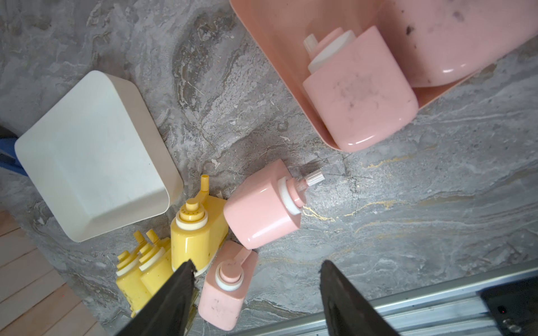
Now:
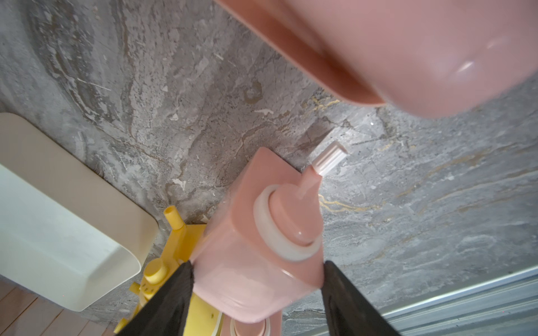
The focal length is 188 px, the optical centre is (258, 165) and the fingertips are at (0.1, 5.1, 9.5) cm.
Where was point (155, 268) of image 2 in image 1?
[194, 201]
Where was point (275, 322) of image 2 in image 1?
[246, 279]
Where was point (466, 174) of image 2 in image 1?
[383, 212]
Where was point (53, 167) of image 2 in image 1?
[144, 123]
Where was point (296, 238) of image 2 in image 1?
[296, 201]
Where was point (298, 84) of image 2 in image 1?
[307, 131]
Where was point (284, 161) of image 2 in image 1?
[288, 170]
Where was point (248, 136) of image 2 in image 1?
[271, 149]
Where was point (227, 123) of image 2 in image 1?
[262, 137]
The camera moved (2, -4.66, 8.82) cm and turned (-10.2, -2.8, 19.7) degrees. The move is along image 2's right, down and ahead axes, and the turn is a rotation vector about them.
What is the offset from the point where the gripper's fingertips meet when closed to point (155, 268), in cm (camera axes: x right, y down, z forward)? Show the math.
In image 1: (194, 201)
Lens distortion: small
Without the rotation = (194, 201) rotated by (10.2, 2.8, -19.7) degrees = (215, 185)
Disparity in y = 185 - 268 = -83 px
Pixels from centre = 185 - 165 = 20 px
Depth = (focal length * move down - pixels from centre * move ahead) / disparity = (188 * (-4.66) - 20 * 8.82) / (-83) = (-876.08 - 176.4) / (-83) = -1052.48 / (-83) = 12.7 cm
Right of the camera: about -6.9 cm
Down from the camera: about 6.5 cm
From the fingertips = (right, down, depth) - fingertips = (-6.9, 6.5, 12.7) - (0.1, 5.1, 9.5) = (-7.0, 1.4, 3.2) cm
Would the fingertips close on that exact spot? no
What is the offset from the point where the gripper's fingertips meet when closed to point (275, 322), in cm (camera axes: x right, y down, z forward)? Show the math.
In image 1: (246, 279)
Lens distortion: small
Without the rotation = (246, 279) rotated by (10.2, 2.8, -19.7) degrees = (286, 234)
Disparity in y = 234 - 322 = -88 px
Pixels from centre = 234 - 165 = 69 px
Depth = (focal length * move down - pixels from centre * move ahead) / disparity = (188 * (-4.66) - 69 * 8.82) / (-88) = (-876.08 - 608.58) / (-88) = -1484.66 / (-88) = 16.9 cm
Right of the camera: about 1.6 cm
Down from the camera: about 13.2 cm
From the fingertips = (right, down, depth) - fingertips = (1.6, 13.2, 16.9) - (0.1, 5.1, 9.5) = (1.5, 8.1, 7.4) cm
Would the fingertips close on that exact spot? no
